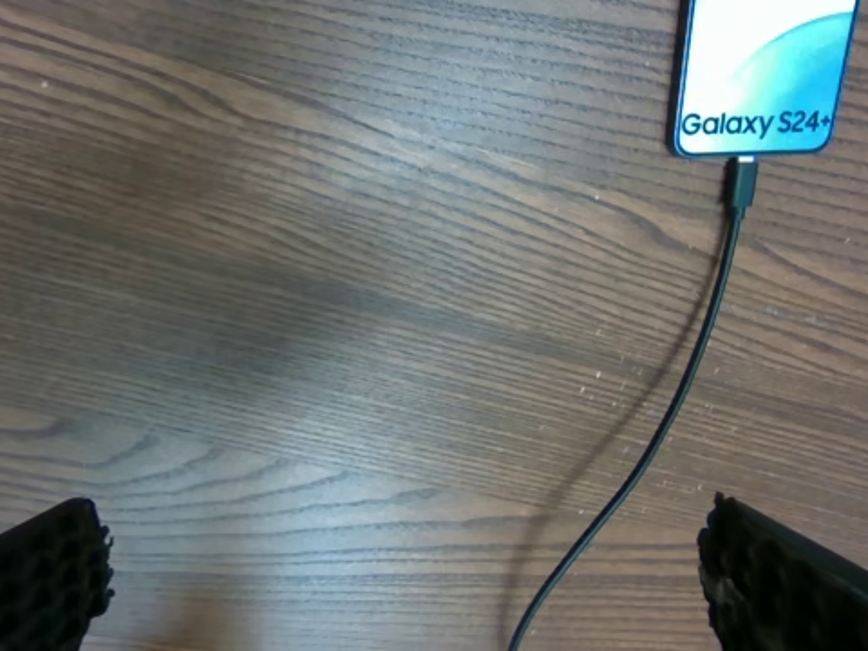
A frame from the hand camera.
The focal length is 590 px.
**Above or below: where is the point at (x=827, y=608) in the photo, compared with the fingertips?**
The point at (x=827, y=608) appears below the fingertips in the photo.

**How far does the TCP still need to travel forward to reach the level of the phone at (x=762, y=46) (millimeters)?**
Along where the gripper points, the separation between its tips and the phone at (x=762, y=46) is 201 mm.

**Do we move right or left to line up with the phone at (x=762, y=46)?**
Relative to my fingers, the phone at (x=762, y=46) is on my right.

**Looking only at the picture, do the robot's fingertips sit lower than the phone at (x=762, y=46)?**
Yes.

